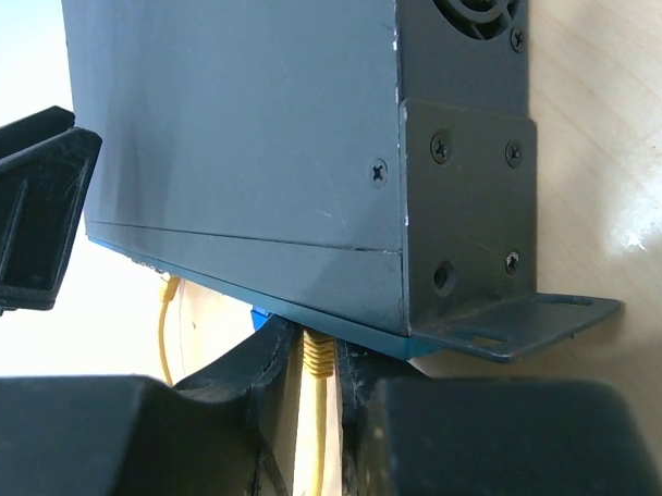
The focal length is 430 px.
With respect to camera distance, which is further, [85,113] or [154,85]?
[85,113]

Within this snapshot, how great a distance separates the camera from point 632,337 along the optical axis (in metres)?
0.085

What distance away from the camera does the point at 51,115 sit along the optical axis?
265 millimetres

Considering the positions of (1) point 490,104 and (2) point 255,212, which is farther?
(2) point 255,212

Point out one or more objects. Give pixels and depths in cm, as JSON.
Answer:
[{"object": "yellow plug", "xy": [317, 361], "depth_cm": 14.1}]

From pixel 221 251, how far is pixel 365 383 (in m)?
0.085

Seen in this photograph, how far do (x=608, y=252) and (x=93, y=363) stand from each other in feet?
1.706

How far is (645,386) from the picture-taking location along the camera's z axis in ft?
0.276

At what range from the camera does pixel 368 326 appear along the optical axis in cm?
8.6

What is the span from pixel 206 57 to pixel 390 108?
8.8 cm

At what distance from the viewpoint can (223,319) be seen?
0.265 meters

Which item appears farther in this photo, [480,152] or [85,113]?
[85,113]

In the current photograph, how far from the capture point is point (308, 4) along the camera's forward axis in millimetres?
90

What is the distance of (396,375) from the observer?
0.078 metres

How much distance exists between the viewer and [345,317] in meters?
0.092

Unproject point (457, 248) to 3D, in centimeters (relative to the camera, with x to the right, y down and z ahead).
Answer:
(2.4, 0.0, 8.2)

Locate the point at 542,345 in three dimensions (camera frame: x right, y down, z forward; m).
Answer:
(0.033, 0.015, 0.067)

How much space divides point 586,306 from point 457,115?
46 mm
